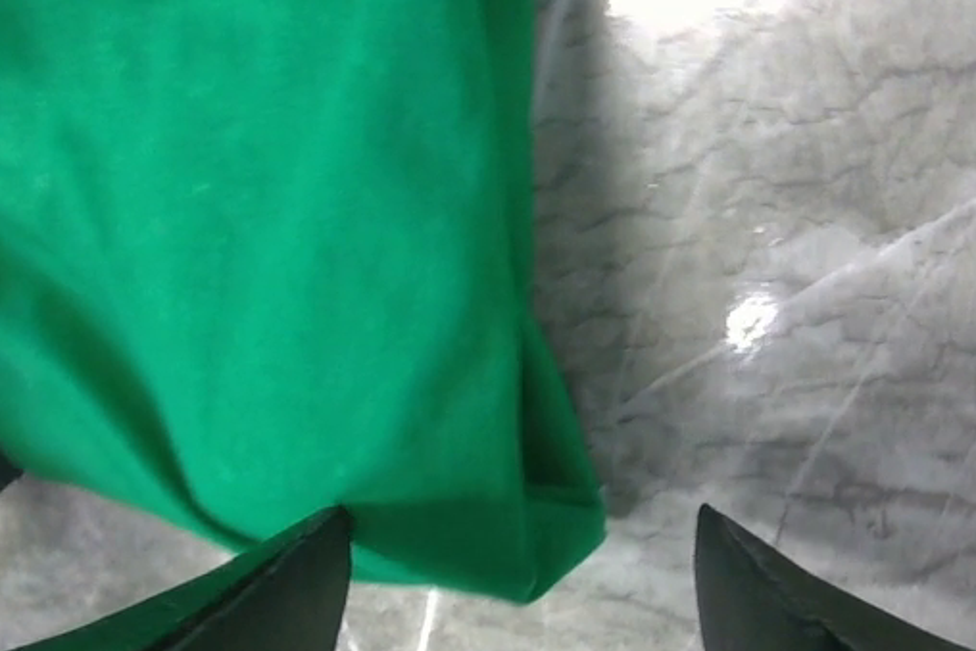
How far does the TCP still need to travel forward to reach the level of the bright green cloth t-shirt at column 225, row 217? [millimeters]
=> About 45 mm.
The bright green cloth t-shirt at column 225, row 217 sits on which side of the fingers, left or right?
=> The bright green cloth t-shirt at column 225, row 217? left.
